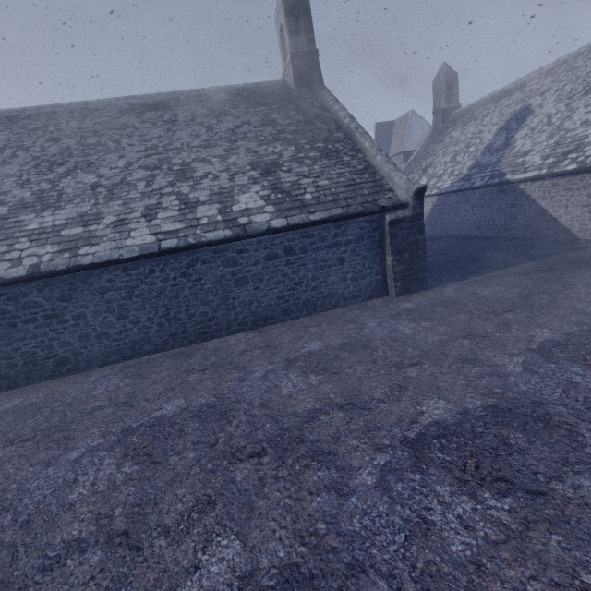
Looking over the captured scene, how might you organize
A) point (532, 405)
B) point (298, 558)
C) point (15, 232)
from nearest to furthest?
point (298, 558)
point (532, 405)
point (15, 232)

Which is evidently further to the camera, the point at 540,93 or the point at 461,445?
the point at 540,93

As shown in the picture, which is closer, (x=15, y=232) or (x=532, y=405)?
(x=532, y=405)

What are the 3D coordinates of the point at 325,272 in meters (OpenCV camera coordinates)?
(0.94, -0.71, 9.23)

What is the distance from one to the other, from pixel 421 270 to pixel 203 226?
6.90m

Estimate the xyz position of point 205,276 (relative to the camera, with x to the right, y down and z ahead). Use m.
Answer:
(-2.58, -0.54, 8.45)

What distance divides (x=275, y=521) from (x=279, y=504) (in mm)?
188

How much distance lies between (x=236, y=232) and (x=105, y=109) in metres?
9.19

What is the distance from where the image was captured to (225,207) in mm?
8852

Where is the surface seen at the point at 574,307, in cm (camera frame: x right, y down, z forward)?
(635, 26, 671)

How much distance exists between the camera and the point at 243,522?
3242mm

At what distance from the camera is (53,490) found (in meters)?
4.19

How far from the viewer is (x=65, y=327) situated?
7.93 meters

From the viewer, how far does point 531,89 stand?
18.0 m

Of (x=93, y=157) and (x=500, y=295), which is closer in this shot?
(x=500, y=295)

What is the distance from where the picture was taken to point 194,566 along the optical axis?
2898 millimetres

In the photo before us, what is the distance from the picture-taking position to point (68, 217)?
8453mm

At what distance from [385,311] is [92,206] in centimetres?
914

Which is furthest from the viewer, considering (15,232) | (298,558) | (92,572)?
(15,232)

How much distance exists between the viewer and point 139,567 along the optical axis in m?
2.98

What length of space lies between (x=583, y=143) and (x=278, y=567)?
18.1 metres

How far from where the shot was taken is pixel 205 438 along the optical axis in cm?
468

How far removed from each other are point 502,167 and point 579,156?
385 cm
